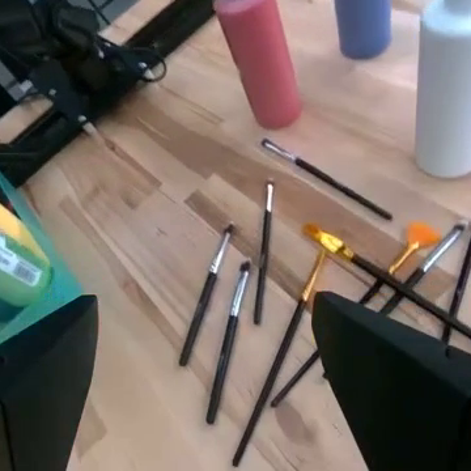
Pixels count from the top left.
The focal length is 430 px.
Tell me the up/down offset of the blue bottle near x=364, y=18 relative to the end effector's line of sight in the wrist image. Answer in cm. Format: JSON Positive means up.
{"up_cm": 10.8}
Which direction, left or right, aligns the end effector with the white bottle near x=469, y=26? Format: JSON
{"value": "right"}
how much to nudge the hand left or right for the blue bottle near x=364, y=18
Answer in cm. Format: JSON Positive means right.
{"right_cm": 17.0}
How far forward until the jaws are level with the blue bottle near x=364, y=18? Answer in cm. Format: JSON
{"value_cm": 35.1}
